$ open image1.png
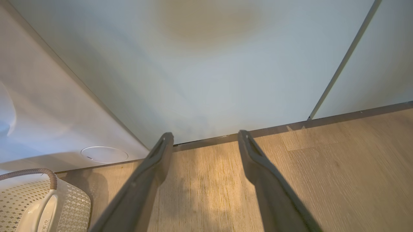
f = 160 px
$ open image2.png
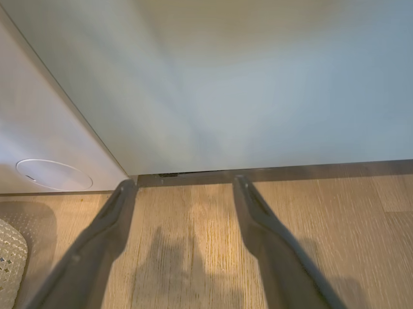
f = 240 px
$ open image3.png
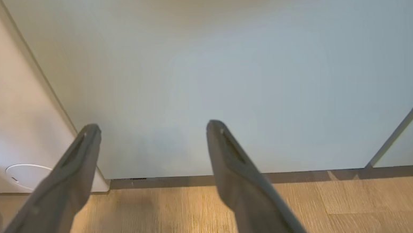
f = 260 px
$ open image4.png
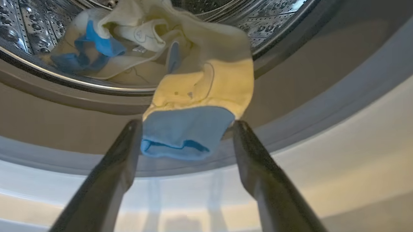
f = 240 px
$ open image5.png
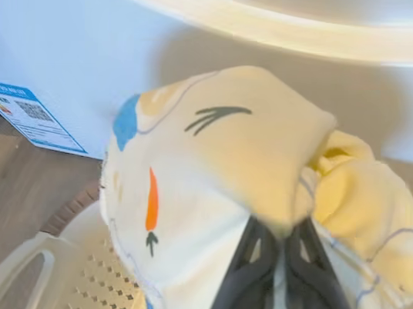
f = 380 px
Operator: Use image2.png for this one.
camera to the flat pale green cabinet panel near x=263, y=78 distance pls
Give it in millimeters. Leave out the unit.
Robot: 201
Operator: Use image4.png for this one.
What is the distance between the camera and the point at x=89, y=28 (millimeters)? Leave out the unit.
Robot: 235
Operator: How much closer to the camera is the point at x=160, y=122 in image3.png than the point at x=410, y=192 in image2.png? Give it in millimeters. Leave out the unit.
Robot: 56
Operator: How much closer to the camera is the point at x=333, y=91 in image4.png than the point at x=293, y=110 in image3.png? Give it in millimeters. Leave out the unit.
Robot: 205
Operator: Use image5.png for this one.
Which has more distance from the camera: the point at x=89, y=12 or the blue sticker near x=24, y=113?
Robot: blue sticker near x=24, y=113
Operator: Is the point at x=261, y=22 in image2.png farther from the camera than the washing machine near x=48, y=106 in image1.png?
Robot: no
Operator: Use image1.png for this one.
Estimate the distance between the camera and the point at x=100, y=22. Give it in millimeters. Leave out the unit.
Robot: 167
